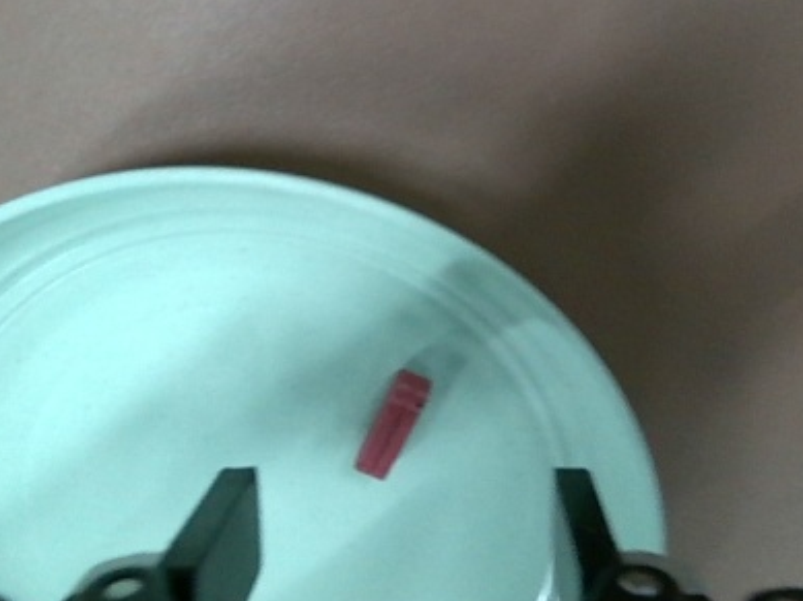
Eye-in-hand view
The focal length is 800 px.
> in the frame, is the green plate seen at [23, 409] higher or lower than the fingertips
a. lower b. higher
b. higher
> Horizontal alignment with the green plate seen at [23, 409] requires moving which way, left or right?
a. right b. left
b. left
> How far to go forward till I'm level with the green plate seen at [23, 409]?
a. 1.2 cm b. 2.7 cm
b. 2.7 cm
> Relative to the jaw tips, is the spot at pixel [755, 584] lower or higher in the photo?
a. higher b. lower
b. lower
